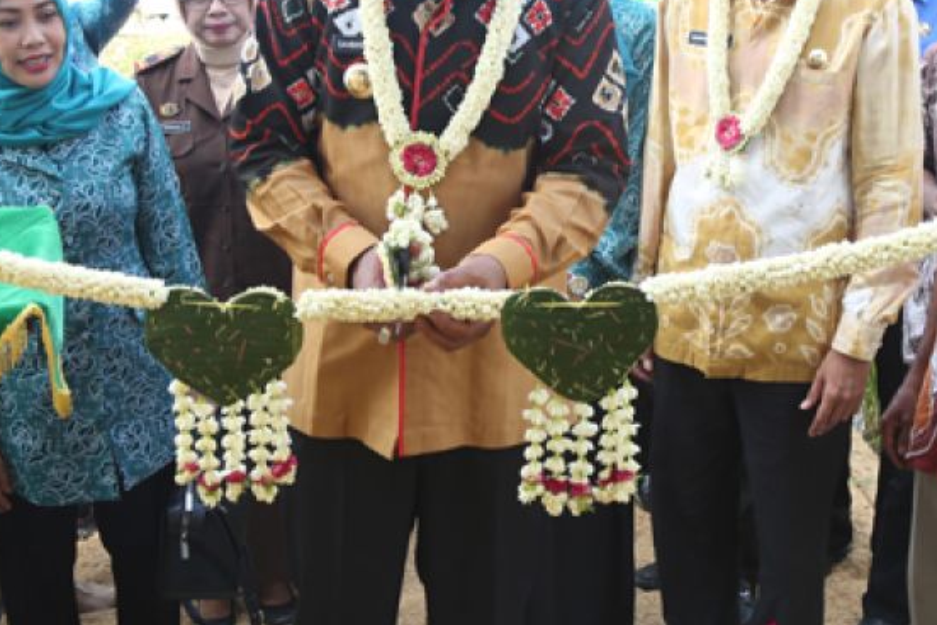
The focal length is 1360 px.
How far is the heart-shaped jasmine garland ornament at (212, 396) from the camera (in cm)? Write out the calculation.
Edge pixels: (211, 296), (211, 505)
Physical span ≈ 35.3 cm
Apparent span = 505 - 296 = 209 px
Depth = focal length * physical span / apparent span = 1360 * 35.3 / 209 = 229.7 cm
